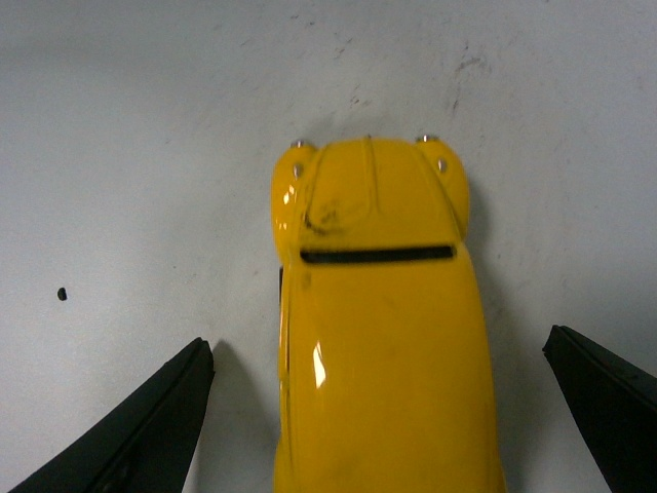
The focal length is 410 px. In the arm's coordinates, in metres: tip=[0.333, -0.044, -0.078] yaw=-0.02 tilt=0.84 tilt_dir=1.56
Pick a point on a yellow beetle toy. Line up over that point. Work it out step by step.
Yellow beetle toy: at (382, 340)
Spot straight below the gripper: (360, 343)
Gap right in the image ≈ 0.002 m
Gap up in the image ≈ -0.002 m
Image right, in the arm's axes = (cos(yaw), sin(yaw)) = (cos(-0.02), sin(-0.02)) = (1.000, -0.020)
Image up, in the arm's axes = (-sin(yaw), cos(yaw)) = (0.020, 1.000)
Move = gap right × image right + gap up × image up = 0.002 × (1.000, -0.020) + (-0.002) × (0.020, 1.000) = (0.002, -0.002) m
Target = tip + move = (0.333, -0.044) + (0.002, -0.002) = (0.335, -0.046) m
Length of the move = √(0.002² + (-0.002)²) = 0.003 m
Lined up already (within 0.02 m)? 0.003 < 0.02, so yes
